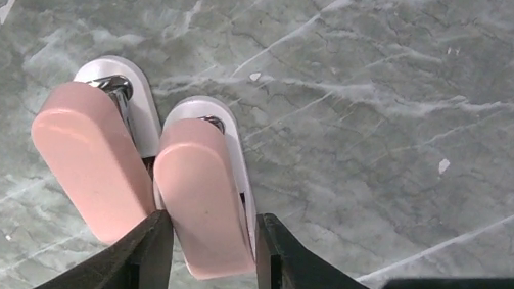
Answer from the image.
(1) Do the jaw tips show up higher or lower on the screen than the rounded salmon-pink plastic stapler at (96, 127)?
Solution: In the photo, the jaw tips appear lower than the rounded salmon-pink plastic stapler at (96, 127).
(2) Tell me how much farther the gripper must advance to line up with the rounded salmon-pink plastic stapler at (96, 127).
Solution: Around 0.6 centimetres forward.
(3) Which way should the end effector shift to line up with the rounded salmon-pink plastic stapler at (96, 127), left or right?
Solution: Left, I think.
